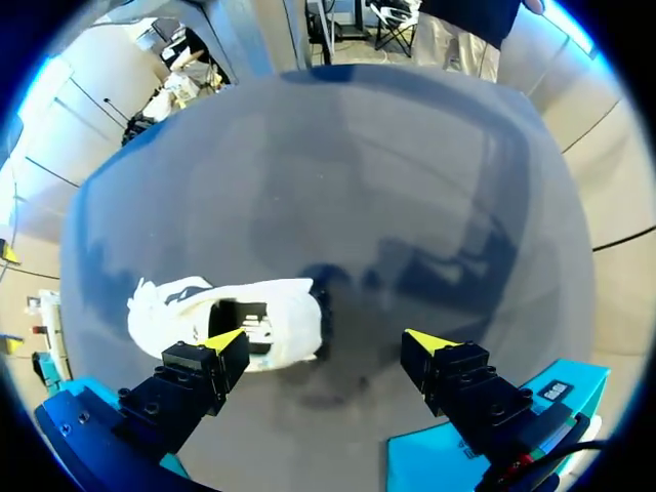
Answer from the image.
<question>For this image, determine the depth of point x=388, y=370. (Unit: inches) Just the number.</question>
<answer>8.6</answer>
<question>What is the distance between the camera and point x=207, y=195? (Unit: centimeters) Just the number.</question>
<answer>27.9</answer>
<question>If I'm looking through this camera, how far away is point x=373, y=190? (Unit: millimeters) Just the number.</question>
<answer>260</answer>
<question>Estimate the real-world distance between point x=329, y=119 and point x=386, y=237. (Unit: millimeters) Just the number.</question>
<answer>200</answer>
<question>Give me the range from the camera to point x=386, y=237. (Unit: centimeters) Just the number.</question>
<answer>24.8</answer>
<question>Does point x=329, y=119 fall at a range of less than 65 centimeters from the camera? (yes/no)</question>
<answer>yes</answer>
